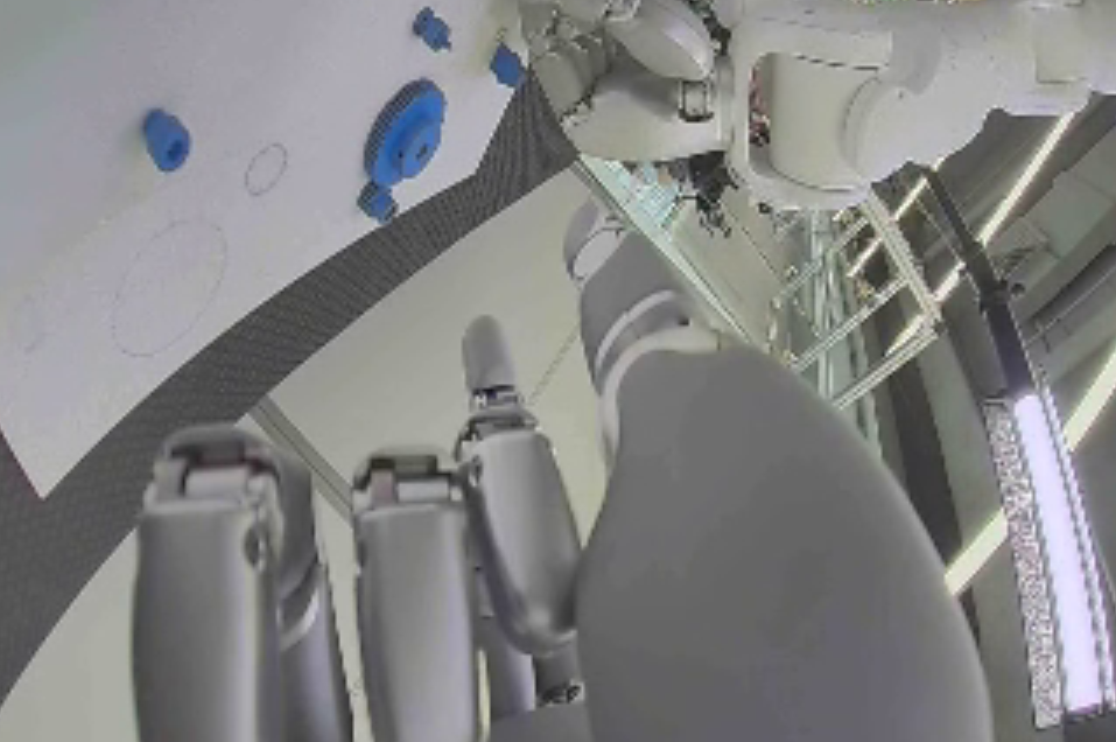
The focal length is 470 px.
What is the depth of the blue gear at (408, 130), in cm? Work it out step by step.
True size ≈ 6.0 cm
Edge pixels: (374, 182), (436, 89)
Size in pixels = √((436 − 374)² + (182 − 89)²) = 112 px
Distance = focal length × true size ÷ size in pixels = 470 × 6.0 ÷ 112 = 25.2 cm
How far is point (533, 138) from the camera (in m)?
0.533
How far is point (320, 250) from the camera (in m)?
0.274
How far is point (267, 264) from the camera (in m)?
0.228
